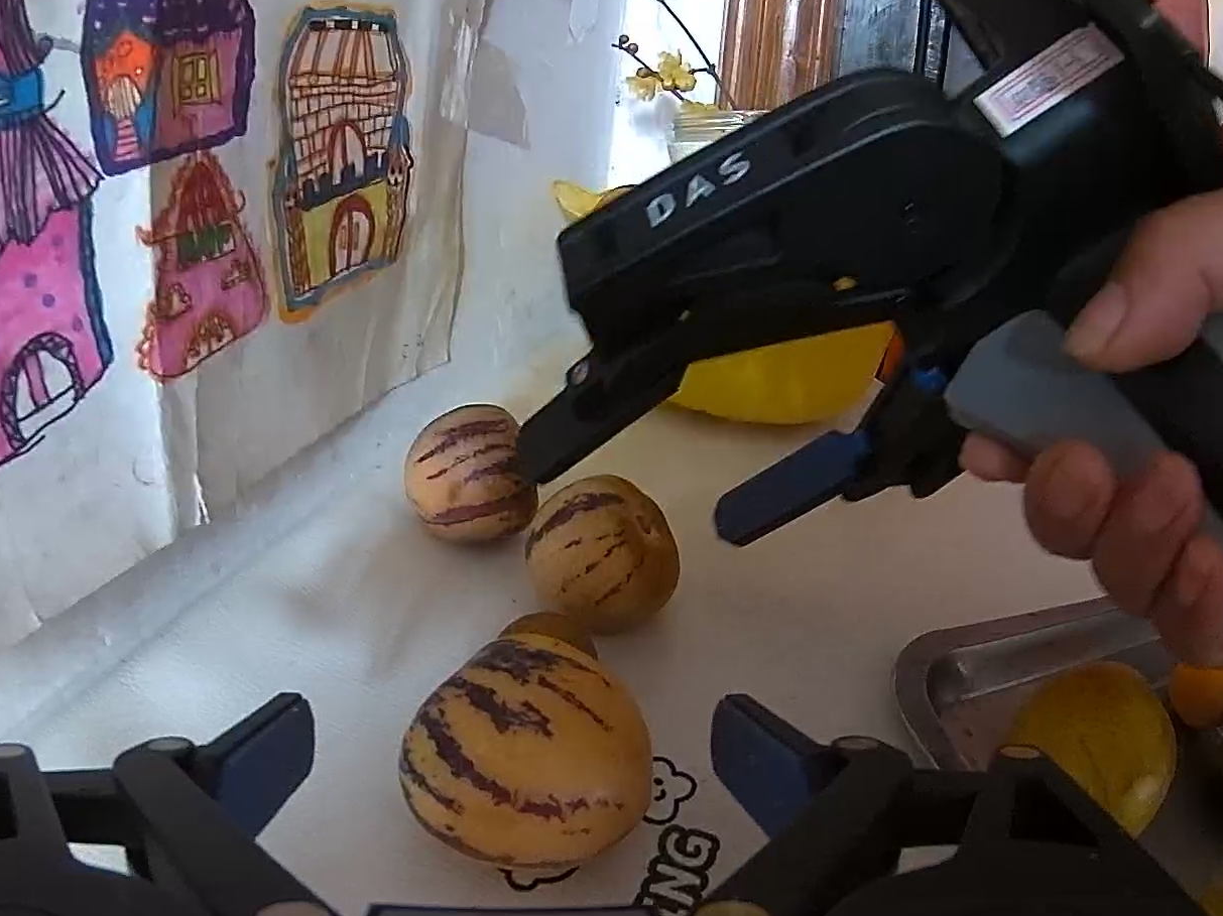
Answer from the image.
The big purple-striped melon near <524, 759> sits 13.5 centimetres from the camera.
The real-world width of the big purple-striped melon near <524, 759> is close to 4.9 centimetres.
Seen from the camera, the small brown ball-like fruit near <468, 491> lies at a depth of 24.4 centimetres.
